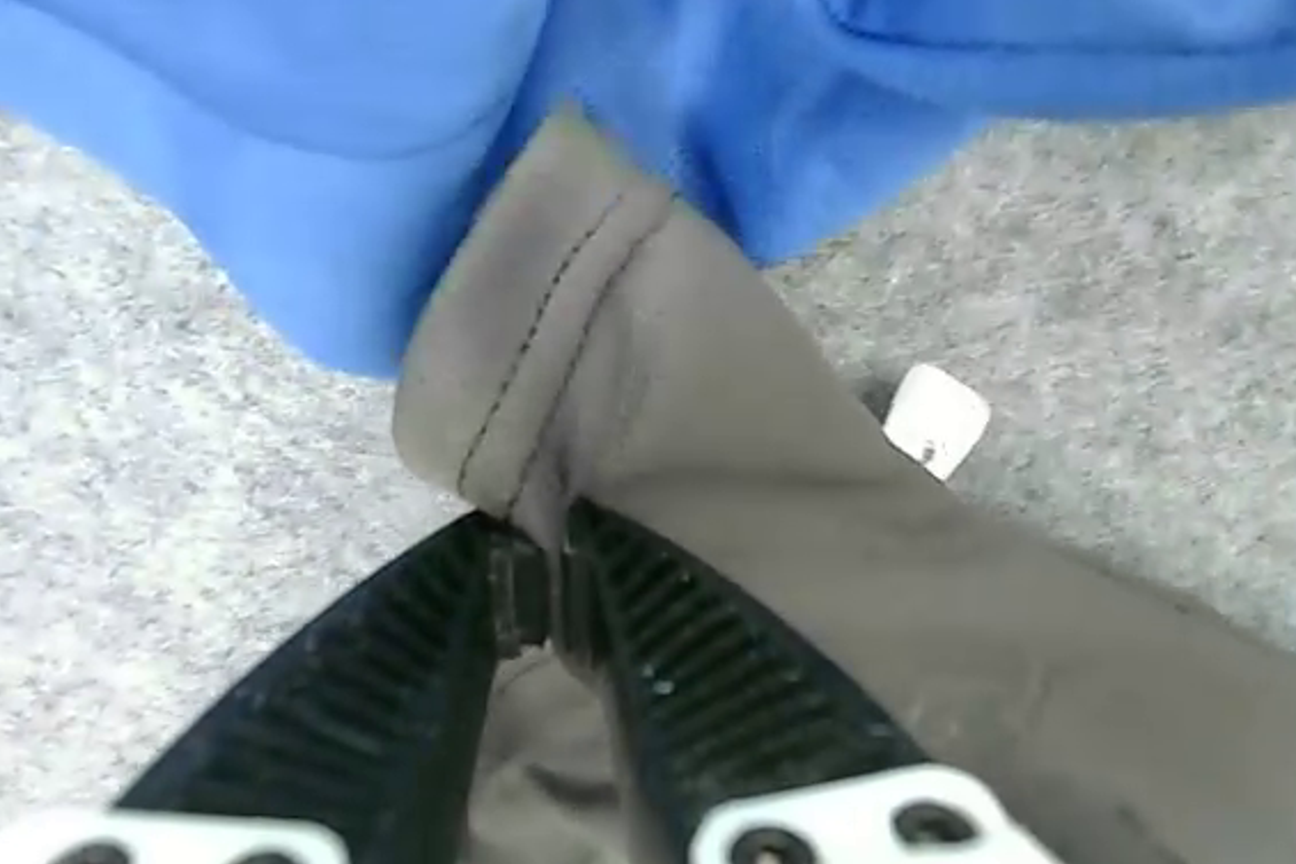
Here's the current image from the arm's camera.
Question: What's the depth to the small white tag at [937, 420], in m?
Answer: Depth: 0.170 m.

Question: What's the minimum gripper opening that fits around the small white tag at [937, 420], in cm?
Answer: Something like 1.6 cm.

